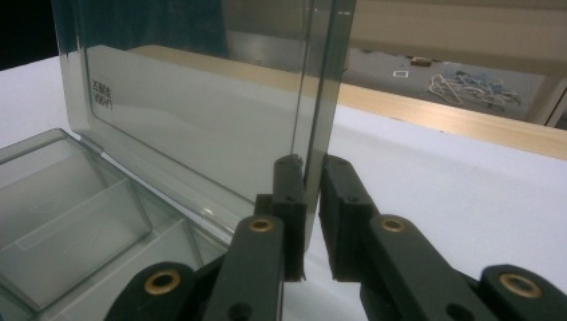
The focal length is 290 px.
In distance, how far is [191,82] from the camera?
133 mm

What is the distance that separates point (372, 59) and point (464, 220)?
2.35m

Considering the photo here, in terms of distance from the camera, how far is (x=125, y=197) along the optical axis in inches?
5.88

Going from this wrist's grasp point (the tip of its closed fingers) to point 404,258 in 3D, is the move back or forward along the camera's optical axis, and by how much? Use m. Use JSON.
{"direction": "back", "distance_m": 0.054}

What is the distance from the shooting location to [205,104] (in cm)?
12.9

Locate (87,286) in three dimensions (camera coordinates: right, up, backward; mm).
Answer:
(-100, -64, -148)

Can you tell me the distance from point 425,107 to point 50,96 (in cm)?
44.4

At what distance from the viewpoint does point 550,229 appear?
16.0cm

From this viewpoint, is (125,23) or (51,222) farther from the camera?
(125,23)

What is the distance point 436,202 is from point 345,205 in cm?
13.7

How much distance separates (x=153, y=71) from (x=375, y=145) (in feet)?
0.56

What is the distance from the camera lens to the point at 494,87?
179.4 cm

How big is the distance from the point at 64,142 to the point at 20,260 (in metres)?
0.10

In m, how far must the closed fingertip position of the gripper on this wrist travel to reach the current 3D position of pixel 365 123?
0.17

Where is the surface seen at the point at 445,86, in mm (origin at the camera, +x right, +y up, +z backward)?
(1053, 483, -1855)

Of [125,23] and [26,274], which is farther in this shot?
[125,23]

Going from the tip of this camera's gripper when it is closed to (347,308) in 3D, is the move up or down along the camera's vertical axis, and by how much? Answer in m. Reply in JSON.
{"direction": "down", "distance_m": 0.060}

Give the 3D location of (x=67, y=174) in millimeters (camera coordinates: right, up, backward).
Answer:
(-127, -8, -170)

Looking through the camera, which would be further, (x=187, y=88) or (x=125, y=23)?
(x=125, y=23)

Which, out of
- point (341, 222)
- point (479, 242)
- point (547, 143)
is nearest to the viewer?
point (341, 222)

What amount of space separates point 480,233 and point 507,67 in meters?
1.43

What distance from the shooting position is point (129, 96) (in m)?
0.17

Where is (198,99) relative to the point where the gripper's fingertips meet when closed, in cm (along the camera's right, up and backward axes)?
(-4.7, 3.6, -2.0)

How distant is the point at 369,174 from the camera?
0.683ft

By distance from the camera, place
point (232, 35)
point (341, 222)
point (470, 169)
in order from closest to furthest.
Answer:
point (341, 222) → point (232, 35) → point (470, 169)

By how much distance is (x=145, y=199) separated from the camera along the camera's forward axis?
15.3cm

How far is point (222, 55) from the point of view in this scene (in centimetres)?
11.4
